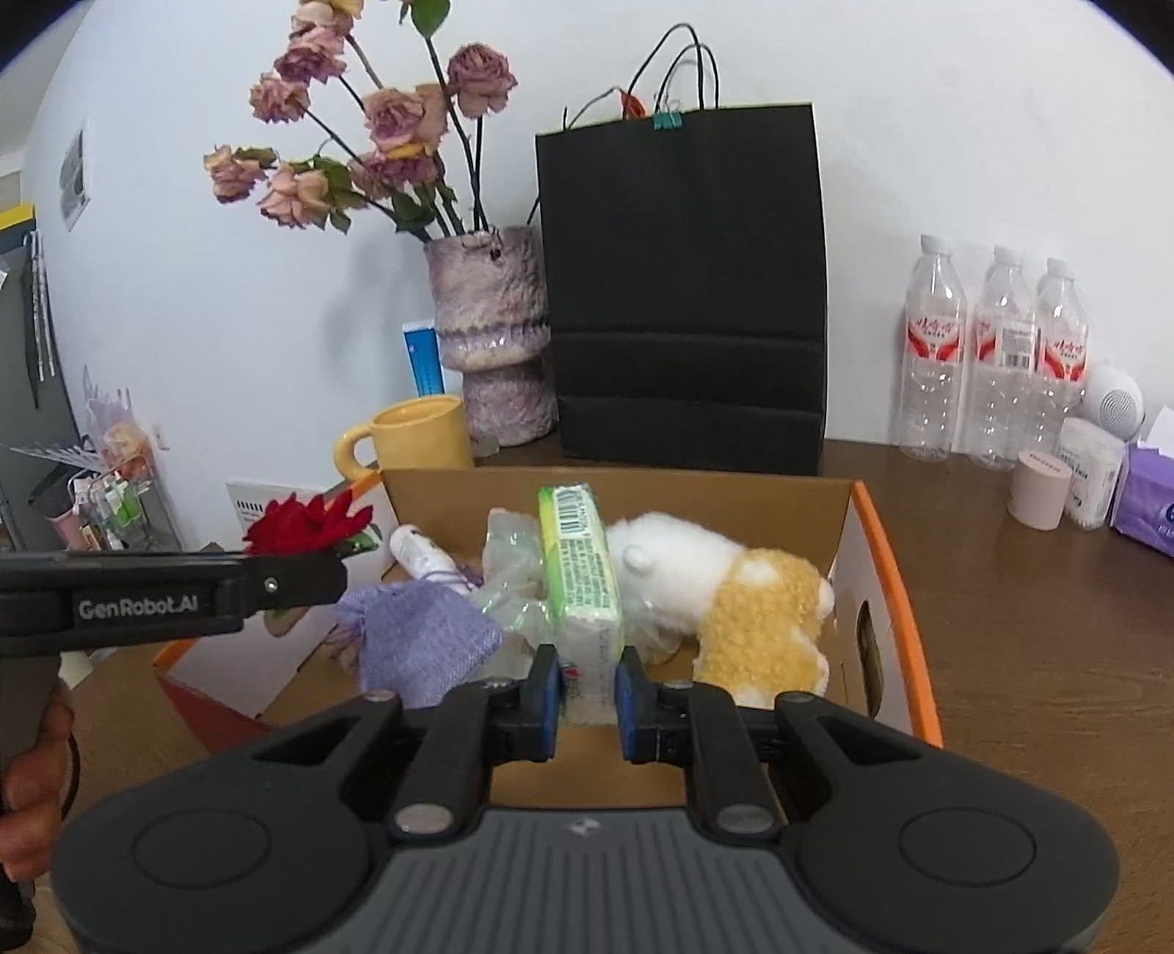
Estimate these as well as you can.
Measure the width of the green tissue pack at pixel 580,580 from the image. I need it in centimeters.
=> 1.6 centimeters
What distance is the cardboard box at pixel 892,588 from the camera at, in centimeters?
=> 20.2 centimeters
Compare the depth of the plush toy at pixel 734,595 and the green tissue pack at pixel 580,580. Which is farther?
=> the plush toy
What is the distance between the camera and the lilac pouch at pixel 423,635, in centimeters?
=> 25.4 centimeters
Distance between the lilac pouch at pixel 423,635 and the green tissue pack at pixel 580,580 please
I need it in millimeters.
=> 148 millimeters
